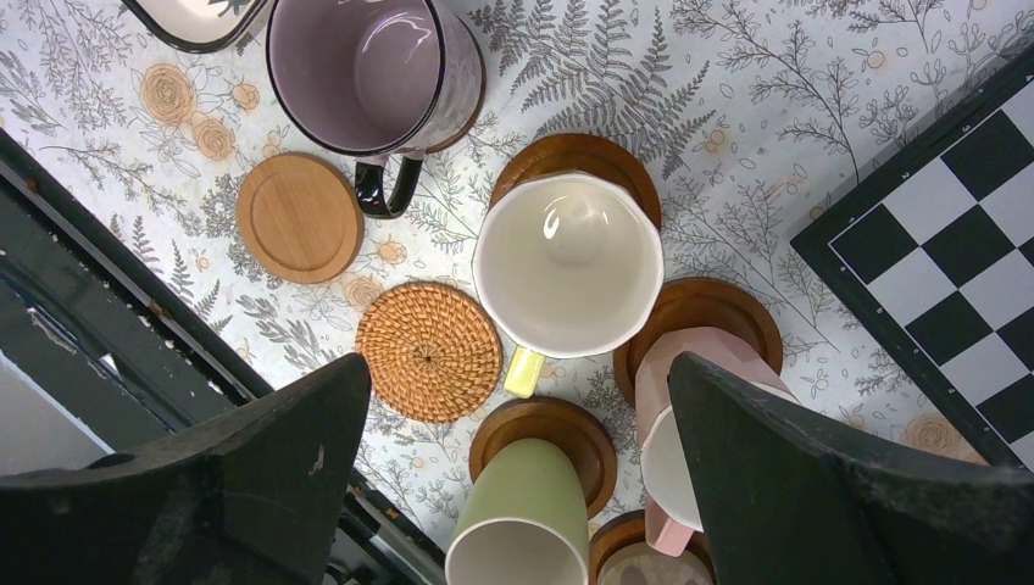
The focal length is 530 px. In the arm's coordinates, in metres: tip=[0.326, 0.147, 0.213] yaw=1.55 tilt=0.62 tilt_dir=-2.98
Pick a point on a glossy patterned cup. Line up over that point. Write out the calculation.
Glossy patterned cup: pixel (374, 61)
Spot straight below the gripper: (562, 249)
Gap right in the picture ≈ -0.118 m
Gap up in the picture ≈ 0.115 m
Picture right, in the arm's axes = (cos(yaw), sin(yaw)) = (cos(1.55), sin(1.55)) = (0.021, 1.000)
Picture up, in the arm's axes = (-sin(yaw), cos(yaw)) = (-1.000, 0.021)
Move = gap right × picture right + gap up × picture up = -0.118 × (0.021, 1.000) + 0.115 × (-1.000, 0.021) = (-0.117, -0.116) m
New position = tip + move = (0.326, 0.147) + (-0.117, -0.116) = (0.209, 0.031) m
Distance to move = √((-0.117)² + (-0.116)²) = 0.165 m
Lined up before moving (within 0.02 m)? 0.165 ≥ 0.02, so no
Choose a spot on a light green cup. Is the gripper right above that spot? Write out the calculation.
Light green cup: pixel (518, 545)
Spot straight below the gripper: (562, 249)
Gap right in the picture ≈ -0.021 m
Gap up in the picture ≈ -0.181 m
Picture right, in the arm's axes = (cos(yaw), sin(yaw)) = (cos(1.55), sin(1.55)) = (0.021, 1.000)
Picture up, in the arm's axes = (-sin(yaw), cos(yaw)) = (-1.000, 0.021)
Move = gap right × picture right + gap up × picture up = -0.021 × (0.021, 1.000) + (-0.181) × (-1.000, 0.021) = (0.181, -0.025) m
New position = tip + move = (0.326, 0.147) + (0.181, -0.025) = (0.507, 0.122) m
Distance to move = √(0.181² + (-0.025)²) = 0.183 m
Lined up (within 0.02 m)? 0.183 ≥ 0.02, so no
